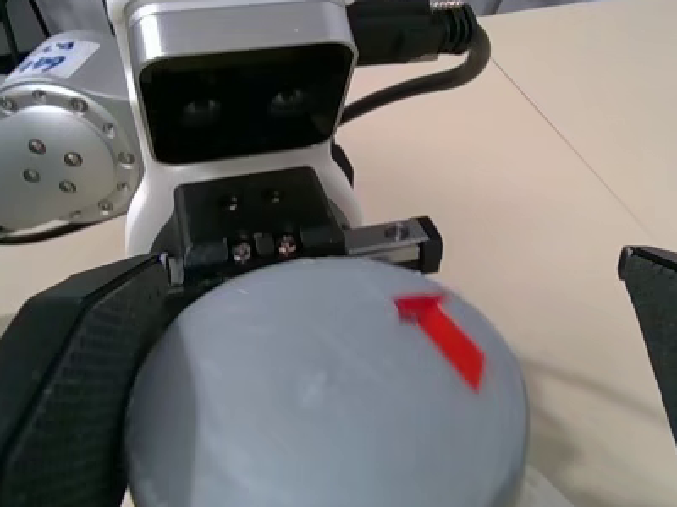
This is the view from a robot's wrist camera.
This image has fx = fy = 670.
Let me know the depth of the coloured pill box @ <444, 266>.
I can't answer that: there isn't a coloured pill box in the photo.

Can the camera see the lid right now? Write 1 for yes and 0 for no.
1

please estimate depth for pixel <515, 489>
Approximately 7.5 cm.

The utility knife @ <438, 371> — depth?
I can't find the utility knife in this picture.

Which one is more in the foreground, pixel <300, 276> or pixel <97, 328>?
Pixel <97, 328>.

